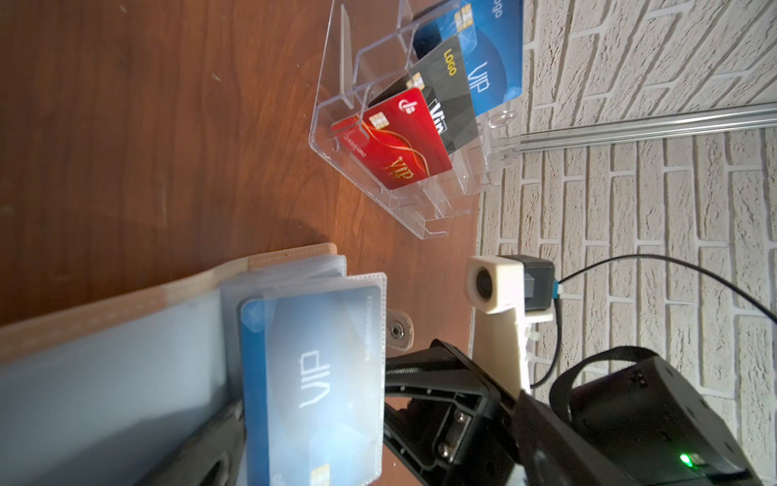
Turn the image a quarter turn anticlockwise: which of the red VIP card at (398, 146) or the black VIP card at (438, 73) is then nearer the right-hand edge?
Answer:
The red VIP card.
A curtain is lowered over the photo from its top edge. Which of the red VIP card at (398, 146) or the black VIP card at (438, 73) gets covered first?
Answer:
The black VIP card.
